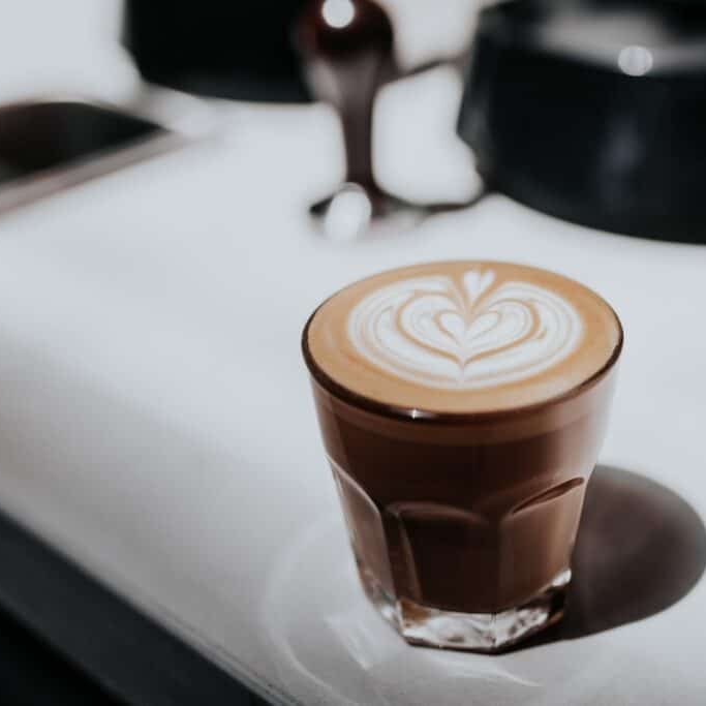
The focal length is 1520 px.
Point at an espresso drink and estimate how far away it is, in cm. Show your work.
Location: (464, 439)
Opposite edges: (461, 262), (464, 646)
Size in the image = sqrt((464 - 461)^2 + (646 - 262)^2) = 384 px
Actual size ≈ 9.0 cm
Depth = focal length * actual size / size in the image = 1520 * 9.0 / 384 = 35.6 cm
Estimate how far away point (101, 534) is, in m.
0.403
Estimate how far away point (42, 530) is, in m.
0.407
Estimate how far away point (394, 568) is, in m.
0.369
